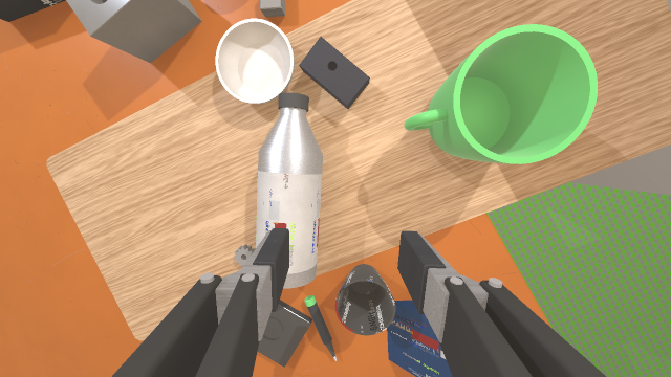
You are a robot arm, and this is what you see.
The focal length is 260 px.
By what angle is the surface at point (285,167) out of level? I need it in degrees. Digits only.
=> 7
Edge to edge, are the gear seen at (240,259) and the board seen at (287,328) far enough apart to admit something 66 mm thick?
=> Nope
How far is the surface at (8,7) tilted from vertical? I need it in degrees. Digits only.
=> 0
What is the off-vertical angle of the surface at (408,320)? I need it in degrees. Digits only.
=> 48
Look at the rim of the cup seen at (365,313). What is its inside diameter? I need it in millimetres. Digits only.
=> 54
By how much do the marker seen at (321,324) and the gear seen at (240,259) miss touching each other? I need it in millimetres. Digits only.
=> 76
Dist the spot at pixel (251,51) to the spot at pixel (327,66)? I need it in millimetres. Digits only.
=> 90
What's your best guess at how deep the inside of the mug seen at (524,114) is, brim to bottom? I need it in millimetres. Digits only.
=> 90
